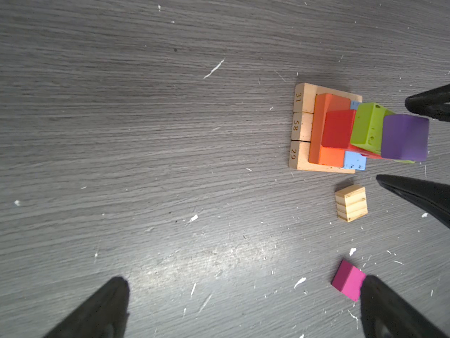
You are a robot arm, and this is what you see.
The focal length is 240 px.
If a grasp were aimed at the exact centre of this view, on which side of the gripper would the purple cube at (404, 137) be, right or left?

Right

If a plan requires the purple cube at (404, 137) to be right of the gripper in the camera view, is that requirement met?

Yes

